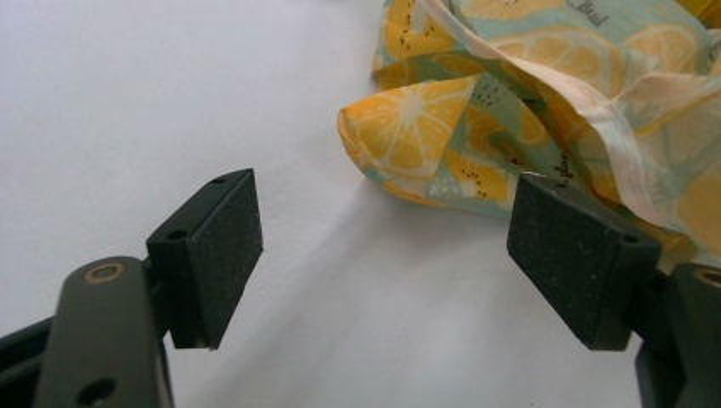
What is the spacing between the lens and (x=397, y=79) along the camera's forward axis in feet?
0.602

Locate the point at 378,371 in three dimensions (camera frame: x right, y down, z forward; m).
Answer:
(0.006, 0.061, 0.134)

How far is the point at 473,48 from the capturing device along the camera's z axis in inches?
4.68

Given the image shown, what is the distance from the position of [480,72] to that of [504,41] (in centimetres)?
1.4

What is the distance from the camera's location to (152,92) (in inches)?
7.43

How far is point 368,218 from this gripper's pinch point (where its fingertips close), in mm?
56

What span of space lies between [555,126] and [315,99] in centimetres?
11.5

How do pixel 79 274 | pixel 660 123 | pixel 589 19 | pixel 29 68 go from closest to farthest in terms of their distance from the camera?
pixel 79 274 < pixel 660 123 < pixel 589 19 < pixel 29 68

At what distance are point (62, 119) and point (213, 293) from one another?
0.161m

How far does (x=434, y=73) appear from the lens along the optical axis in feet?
0.519

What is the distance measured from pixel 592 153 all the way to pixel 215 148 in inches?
6.22

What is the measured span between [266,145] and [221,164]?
0.88 inches

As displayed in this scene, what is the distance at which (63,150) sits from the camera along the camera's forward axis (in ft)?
0.558

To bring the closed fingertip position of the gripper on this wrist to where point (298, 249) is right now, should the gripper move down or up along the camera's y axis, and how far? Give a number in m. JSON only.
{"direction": "down", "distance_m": 0.023}

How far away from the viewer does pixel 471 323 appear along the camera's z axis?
0.471 feet

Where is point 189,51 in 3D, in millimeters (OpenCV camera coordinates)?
(-95, -85, 204)

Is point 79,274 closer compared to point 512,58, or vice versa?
point 79,274

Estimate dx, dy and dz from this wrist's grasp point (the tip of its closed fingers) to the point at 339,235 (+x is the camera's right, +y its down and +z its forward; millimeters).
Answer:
(-14, 18, 50)

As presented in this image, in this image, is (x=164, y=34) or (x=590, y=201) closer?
(x=590, y=201)

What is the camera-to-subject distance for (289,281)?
14.7 centimetres

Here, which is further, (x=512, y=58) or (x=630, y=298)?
(x=512, y=58)

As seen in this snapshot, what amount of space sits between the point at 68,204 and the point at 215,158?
63mm

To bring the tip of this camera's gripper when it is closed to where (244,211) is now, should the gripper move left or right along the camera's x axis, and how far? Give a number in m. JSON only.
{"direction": "left", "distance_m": 0.036}

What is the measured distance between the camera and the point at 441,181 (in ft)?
0.438

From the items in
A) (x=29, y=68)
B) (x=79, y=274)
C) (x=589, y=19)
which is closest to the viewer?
(x=79, y=274)

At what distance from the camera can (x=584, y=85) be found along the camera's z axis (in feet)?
0.327

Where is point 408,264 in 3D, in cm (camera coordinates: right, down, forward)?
(2.0, 2.5, 15.3)
